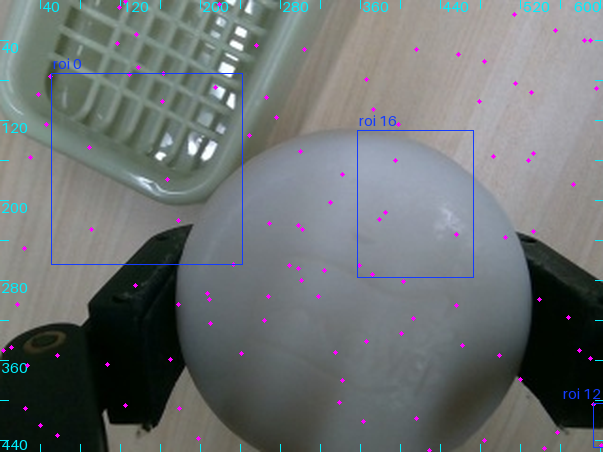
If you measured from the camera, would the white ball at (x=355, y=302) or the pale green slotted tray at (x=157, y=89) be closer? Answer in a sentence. Between the white ball at (x=355, y=302) and the pale green slotted tray at (x=157, y=89), the one more in the foreground is the white ball.
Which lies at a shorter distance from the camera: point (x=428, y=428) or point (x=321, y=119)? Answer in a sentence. Checking point (x=428, y=428) against point (x=321, y=119), the one with less depth is point (x=428, y=428).
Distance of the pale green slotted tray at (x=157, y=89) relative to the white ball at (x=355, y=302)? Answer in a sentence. The 3D distance between the white ball at (x=355, y=302) and the pale green slotted tray at (x=157, y=89) comes to 11.8 cm.
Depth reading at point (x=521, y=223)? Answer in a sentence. The photo places point (x=521, y=223) at a depth of 16.0 cm.
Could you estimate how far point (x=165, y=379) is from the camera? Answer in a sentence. From where the picture was taken, point (x=165, y=379) is about 7.5 cm away.
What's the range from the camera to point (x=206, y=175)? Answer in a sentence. The photo places point (x=206, y=175) at a depth of 13.2 cm.
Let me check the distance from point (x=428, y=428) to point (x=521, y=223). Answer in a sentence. Point (x=521, y=223) lies at a distance from point (x=428, y=428) of about 11.5 cm.
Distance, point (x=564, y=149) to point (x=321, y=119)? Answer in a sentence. The direct distance between point (x=564, y=149) and point (x=321, y=119) works out to 9.4 cm.
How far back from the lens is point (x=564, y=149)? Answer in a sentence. The estimated depth of point (x=564, y=149) from the camera is 15.5 cm.
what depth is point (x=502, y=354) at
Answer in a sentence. Point (x=502, y=354) sits 7.2 cm from the camera.
